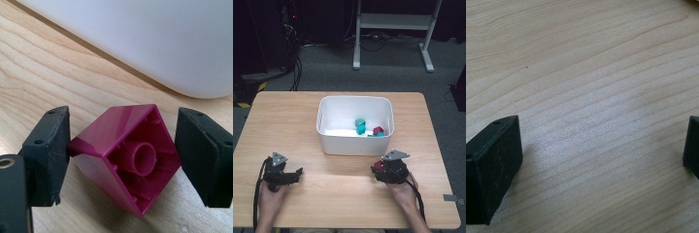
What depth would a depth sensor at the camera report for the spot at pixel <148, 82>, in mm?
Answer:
139 mm
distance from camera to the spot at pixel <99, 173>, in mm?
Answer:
78 mm
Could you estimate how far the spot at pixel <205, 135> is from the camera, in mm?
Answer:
78 mm
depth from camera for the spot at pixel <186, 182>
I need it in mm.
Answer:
110 mm
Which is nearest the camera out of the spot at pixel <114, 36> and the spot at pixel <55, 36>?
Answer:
The spot at pixel <114, 36>
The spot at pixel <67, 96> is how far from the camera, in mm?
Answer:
132 mm
